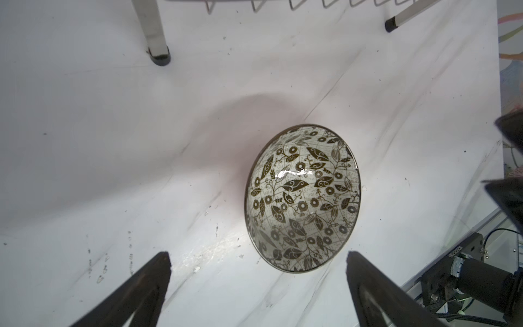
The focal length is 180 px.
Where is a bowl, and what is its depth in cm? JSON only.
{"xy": [302, 198], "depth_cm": 21.2}
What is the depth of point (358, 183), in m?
0.181
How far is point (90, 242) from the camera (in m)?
0.147
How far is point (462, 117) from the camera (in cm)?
35.2
